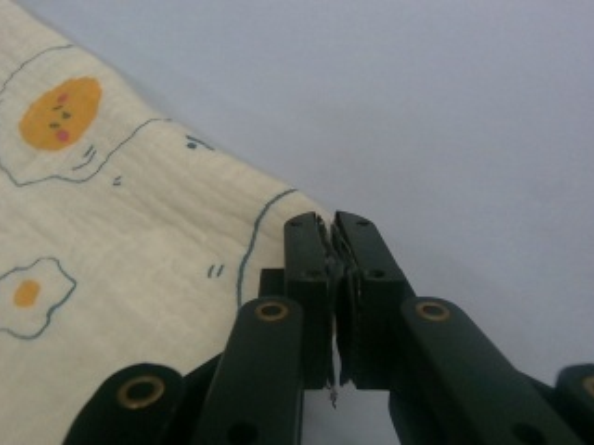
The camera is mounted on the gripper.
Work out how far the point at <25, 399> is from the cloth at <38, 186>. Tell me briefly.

approx 8.9 centimeters

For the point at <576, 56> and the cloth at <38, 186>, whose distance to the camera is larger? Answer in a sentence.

I think the point at <576, 56>.

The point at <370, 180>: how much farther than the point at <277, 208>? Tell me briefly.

By about 2.1 centimeters.

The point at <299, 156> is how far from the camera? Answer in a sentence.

The depth is 16.4 centimeters.

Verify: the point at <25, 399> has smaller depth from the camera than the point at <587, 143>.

Yes

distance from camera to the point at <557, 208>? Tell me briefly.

About 14.8 centimeters from the camera.

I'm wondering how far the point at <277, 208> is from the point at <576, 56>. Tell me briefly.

About 15.9 centimeters, straight-line.

